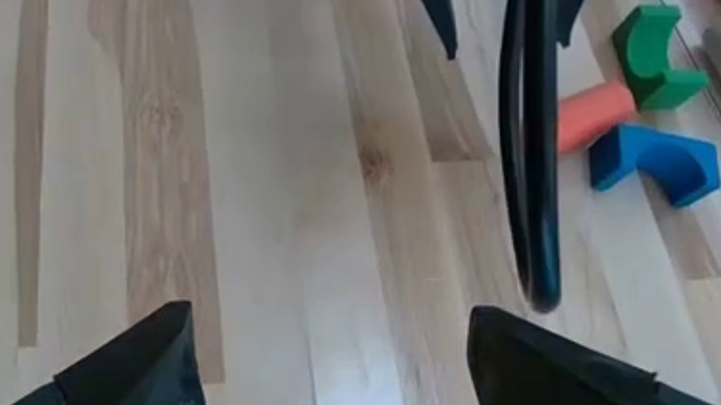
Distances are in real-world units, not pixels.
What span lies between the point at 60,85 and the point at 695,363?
0.386 m

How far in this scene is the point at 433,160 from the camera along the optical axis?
379 mm

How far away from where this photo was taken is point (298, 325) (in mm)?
317

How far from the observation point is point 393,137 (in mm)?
379

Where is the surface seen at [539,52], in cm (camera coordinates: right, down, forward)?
(5.3, -4.5, 19.9)

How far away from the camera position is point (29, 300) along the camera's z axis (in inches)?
11.38

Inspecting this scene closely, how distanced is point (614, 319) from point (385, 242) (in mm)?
133

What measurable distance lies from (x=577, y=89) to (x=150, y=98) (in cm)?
27.1

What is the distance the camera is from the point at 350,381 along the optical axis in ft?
1.022

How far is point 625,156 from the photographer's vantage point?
376 mm

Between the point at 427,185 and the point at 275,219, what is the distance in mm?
92

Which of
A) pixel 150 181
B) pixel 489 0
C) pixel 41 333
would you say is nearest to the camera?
pixel 41 333

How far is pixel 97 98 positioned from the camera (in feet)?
1.127

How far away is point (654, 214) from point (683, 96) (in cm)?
8.5

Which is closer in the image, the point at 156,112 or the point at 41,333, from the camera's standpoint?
the point at 41,333

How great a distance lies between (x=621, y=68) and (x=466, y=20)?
108 millimetres

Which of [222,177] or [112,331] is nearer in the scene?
[112,331]

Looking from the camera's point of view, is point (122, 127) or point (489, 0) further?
point (489, 0)

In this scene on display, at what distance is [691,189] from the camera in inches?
15.36

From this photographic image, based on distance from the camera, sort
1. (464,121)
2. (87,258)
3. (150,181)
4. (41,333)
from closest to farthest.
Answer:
(41,333), (87,258), (150,181), (464,121)

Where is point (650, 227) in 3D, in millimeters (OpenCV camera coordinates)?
(170, 15, 393)

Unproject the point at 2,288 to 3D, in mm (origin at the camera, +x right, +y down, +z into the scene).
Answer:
(-177, 43, 288)

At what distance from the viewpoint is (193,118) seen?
353 mm
